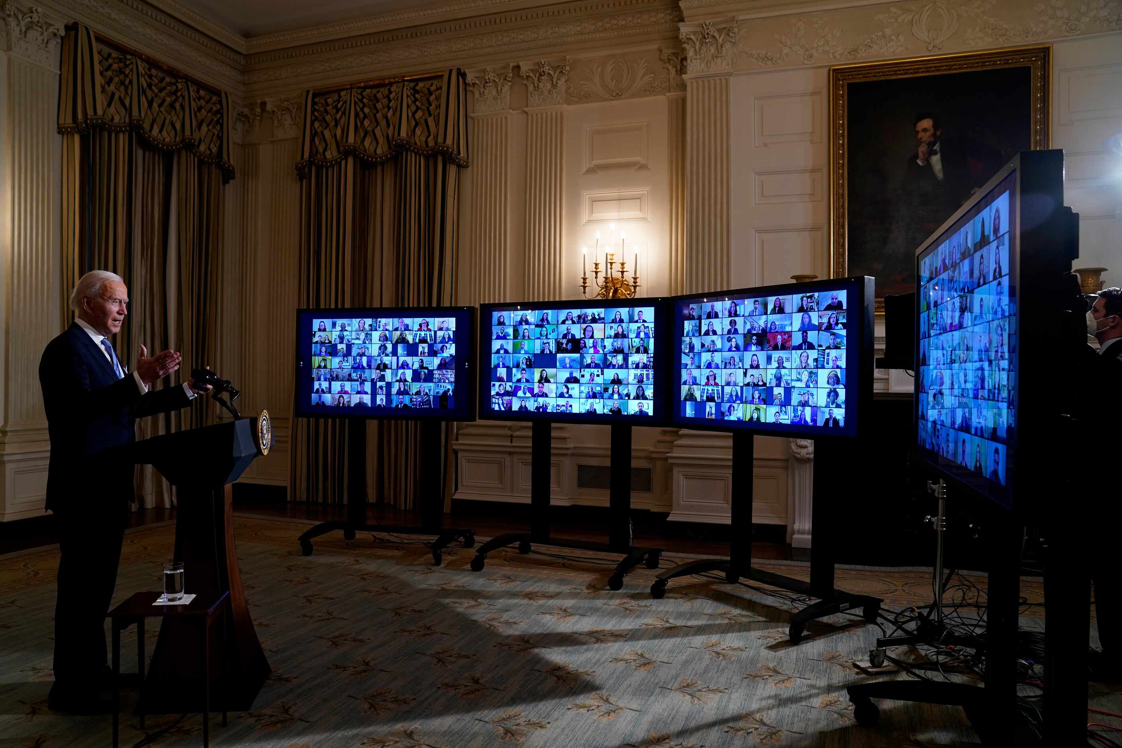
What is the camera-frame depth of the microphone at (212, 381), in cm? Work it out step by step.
Edge pixels: (192, 370), (237, 397)
Physical size across the line of sight ~ 19.0 cm
Apparent size = sqrt((237 - 192)**2 + (397 - 370)**2) = 52 px
Focal length ~ 740 px
Distance = focal length * physical size / apparent size = 740 * 19.0 / 52 = 270.4 cm
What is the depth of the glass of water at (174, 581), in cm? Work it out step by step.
Edge pixels: (173, 561), (173, 601)
Physical size across the line of sight ~ 12.3 cm
Apparent size = 601 - 561 = 40 px
Distance = focal length * physical size / apparent size = 740 * 12.3 / 40 = 227.6 cm
